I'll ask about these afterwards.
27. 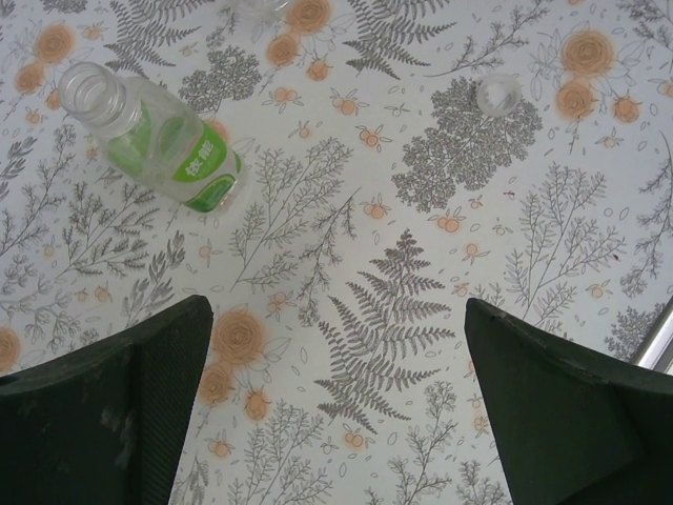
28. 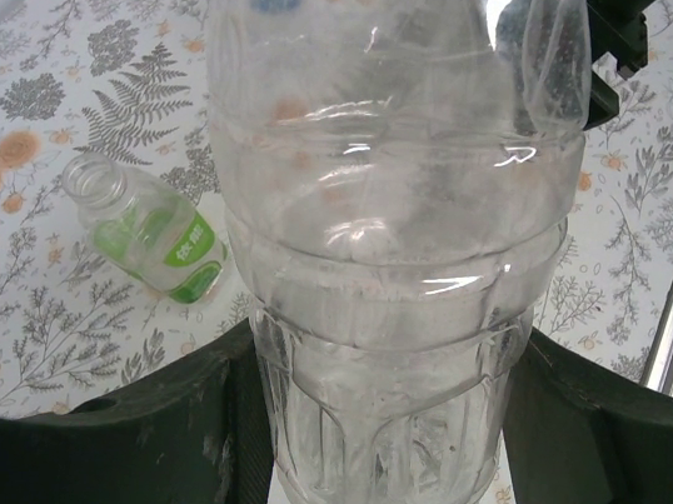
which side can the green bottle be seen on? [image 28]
left
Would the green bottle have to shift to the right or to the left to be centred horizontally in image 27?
right
